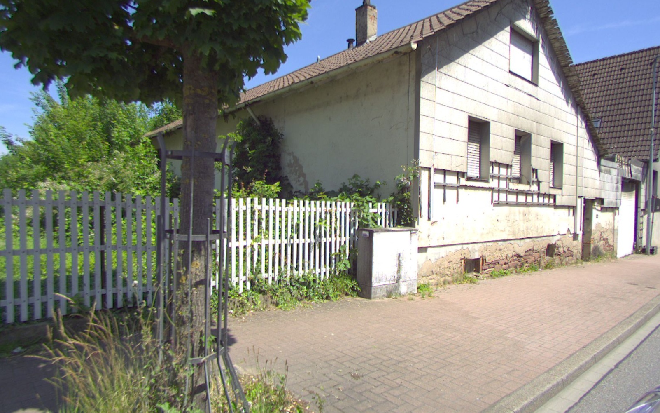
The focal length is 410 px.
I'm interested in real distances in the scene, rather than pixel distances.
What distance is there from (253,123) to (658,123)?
19106mm

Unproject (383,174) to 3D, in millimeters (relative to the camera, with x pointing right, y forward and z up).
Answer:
(992, 7736, 577)

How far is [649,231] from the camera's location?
1923 cm

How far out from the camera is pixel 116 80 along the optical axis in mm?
2297

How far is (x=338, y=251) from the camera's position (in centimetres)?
640

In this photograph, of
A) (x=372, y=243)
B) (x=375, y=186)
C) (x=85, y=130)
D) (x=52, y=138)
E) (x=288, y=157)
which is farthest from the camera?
(x=52, y=138)

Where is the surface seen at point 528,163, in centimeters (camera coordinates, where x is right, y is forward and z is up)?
(486, 1035, 102)

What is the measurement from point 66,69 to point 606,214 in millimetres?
16791

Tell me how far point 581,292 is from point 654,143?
47.0 ft

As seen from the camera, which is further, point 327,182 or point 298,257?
point 327,182

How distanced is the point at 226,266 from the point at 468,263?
17.1ft

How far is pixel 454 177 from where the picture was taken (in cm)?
801

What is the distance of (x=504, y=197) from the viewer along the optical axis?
9.41 meters

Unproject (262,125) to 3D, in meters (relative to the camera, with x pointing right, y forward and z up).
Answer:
(-1.71, 10.31, 1.97)

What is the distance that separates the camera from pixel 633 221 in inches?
704

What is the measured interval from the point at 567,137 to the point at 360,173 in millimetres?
7056

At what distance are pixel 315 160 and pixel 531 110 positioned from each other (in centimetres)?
539

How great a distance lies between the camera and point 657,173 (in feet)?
67.9

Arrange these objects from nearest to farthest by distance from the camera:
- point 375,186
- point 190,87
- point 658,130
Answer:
point 190,87 → point 375,186 → point 658,130

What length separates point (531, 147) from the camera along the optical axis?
1033 cm

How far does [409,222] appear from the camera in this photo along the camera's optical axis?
23.7ft

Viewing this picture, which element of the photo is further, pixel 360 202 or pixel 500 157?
pixel 500 157

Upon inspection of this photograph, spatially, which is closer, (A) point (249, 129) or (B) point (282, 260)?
(B) point (282, 260)
